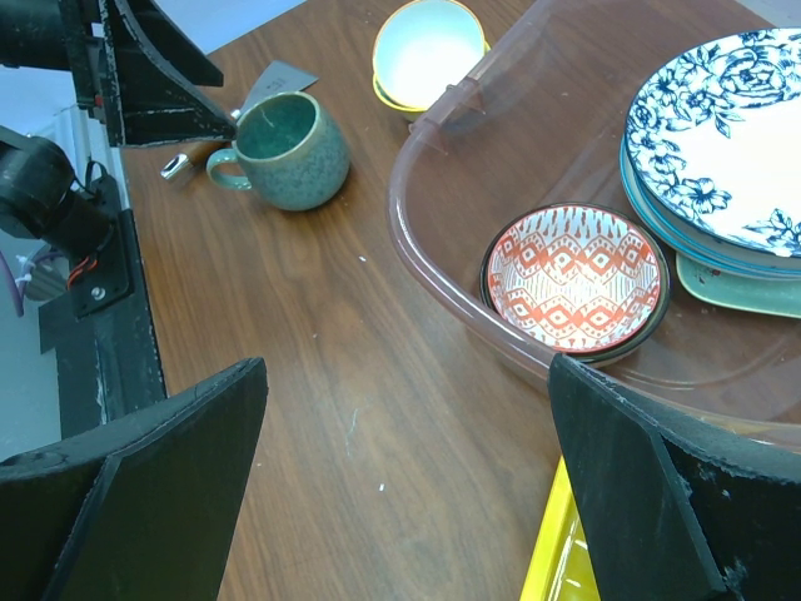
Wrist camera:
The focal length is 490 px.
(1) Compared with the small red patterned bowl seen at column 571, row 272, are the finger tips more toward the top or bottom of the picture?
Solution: Bottom
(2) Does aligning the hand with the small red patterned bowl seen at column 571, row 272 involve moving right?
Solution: Yes
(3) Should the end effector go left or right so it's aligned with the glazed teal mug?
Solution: left
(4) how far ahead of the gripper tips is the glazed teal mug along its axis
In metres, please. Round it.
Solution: 0.40
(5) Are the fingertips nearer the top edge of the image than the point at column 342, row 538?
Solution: Yes
